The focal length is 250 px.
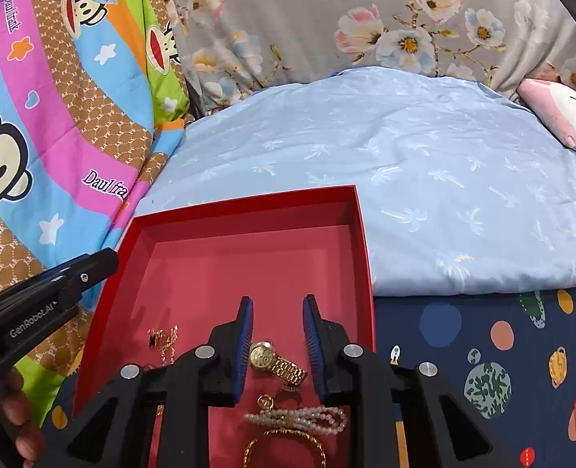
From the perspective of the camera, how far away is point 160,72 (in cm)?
58.8

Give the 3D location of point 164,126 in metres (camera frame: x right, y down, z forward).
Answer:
(-0.345, -0.309, 0.594)

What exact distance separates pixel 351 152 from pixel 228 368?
361 mm

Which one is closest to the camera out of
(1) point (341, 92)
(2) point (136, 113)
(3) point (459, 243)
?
(3) point (459, 243)

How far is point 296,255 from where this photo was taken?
8.88 inches

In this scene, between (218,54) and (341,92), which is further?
(218,54)

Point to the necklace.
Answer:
[163, 341]

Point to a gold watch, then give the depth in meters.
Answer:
[276, 360], 0.165 meters

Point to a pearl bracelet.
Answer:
(296,417)

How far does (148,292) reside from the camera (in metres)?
0.237

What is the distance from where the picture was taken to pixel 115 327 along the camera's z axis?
19.8cm

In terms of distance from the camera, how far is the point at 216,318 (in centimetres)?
20.4

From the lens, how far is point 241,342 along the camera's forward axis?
0.277ft

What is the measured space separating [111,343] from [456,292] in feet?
1.096

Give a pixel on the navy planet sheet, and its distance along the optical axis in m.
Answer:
(477, 355), 0.147 m

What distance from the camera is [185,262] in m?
0.250

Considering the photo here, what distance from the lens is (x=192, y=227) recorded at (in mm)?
252

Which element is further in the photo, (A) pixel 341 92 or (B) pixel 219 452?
(A) pixel 341 92

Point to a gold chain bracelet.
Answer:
[283,461]

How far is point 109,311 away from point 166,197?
0.724 ft

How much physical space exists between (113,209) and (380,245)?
391 millimetres

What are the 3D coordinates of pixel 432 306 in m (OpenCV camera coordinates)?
(0.131, 0.063, 0.190)
